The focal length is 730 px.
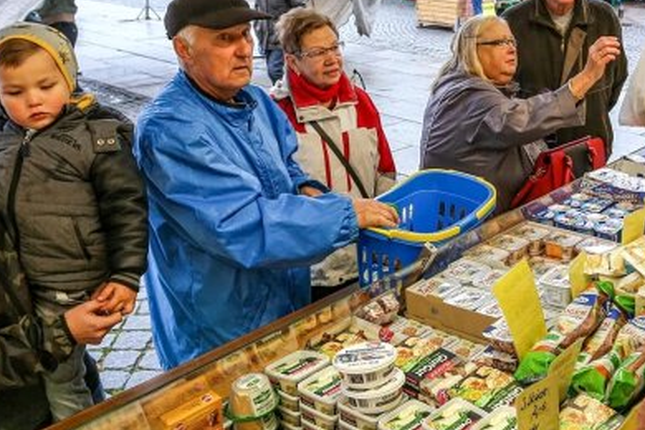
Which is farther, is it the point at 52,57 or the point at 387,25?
the point at 387,25

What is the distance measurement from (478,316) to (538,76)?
2135 mm

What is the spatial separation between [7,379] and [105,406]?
42cm

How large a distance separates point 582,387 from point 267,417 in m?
0.74

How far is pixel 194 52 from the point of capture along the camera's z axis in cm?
223

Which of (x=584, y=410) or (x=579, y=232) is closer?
(x=584, y=410)

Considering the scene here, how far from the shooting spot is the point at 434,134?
3.19m

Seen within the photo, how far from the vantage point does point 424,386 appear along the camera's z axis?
1737 millimetres

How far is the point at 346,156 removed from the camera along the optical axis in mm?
2945

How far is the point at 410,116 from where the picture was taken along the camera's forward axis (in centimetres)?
932

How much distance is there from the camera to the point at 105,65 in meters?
12.5

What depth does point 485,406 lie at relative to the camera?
5.30 feet

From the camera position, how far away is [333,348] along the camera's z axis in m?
1.94

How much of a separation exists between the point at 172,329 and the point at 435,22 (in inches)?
636

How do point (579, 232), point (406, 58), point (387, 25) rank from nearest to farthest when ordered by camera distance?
point (579, 232) < point (406, 58) < point (387, 25)

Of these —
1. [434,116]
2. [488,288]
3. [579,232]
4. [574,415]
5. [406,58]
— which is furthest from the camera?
[406,58]

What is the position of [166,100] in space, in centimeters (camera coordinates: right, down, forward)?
(-44, -34, 223)

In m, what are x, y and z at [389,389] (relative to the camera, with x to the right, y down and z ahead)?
(0.16, 0.39, 1.66)

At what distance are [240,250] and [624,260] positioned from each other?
113 centimetres

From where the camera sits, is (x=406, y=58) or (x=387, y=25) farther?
(x=387, y=25)

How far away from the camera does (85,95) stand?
7.56 ft

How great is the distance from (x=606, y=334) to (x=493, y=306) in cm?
31

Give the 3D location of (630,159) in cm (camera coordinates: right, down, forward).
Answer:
(151, -27, 335)
